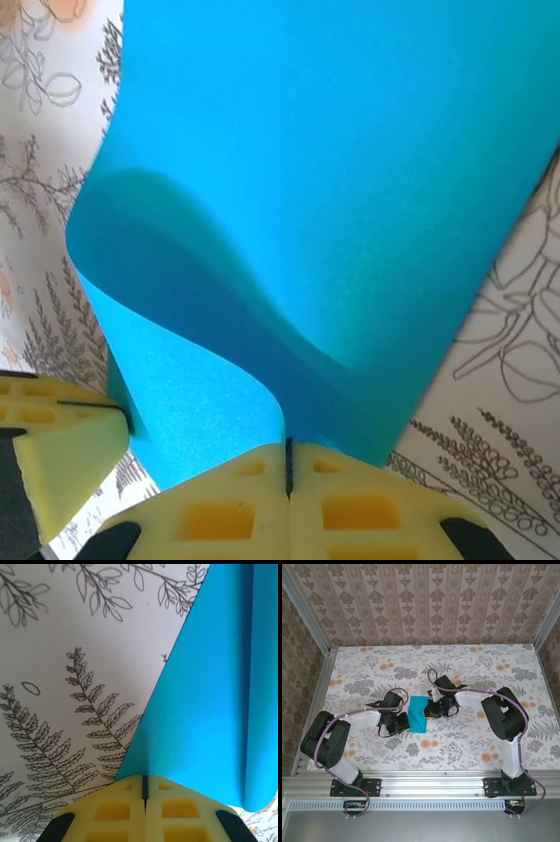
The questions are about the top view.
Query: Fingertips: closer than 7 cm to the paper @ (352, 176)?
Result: Yes
